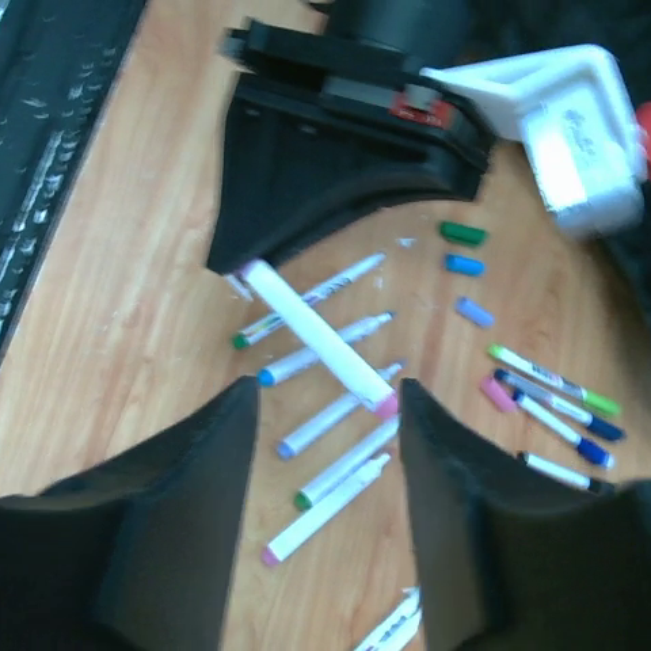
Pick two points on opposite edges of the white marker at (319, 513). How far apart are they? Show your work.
Physical span ≈ 10.5 cm
Edges: (264, 562), (386, 455)
Span in the image = sqrt((386 - 264)^2 + (562 - 455)^2) = 162 px
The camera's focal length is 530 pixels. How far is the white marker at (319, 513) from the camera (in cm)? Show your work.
Depth = focal length * physical span / span in the image = 530 * 10.5 / 162 = 34.4 cm
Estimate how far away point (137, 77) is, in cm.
34.6
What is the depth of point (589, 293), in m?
0.481
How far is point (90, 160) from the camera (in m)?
0.326
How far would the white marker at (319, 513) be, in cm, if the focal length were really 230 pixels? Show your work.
Depth = focal length * physical span / span in the image = 230 * 10.5 / 162 = 14.9 cm
